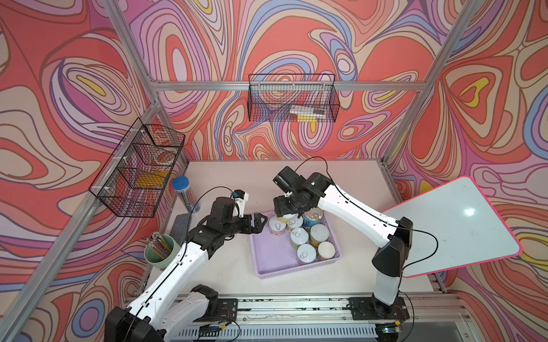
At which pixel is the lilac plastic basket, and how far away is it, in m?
(276, 256), 0.874 m
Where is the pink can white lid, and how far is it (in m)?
(306, 253), 0.827 m
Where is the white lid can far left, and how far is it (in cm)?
(299, 235), 87.3 cm
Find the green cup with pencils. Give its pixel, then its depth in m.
(156, 240), 0.740 m
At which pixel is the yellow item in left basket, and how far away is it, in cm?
(156, 179), 72.8 cm
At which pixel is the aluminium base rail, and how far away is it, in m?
(316, 320), 0.743 m
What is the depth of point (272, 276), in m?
0.808
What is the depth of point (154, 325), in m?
0.405
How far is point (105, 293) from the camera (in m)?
0.684
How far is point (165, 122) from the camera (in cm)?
103.1
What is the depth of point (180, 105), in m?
0.992
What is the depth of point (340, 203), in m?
0.510
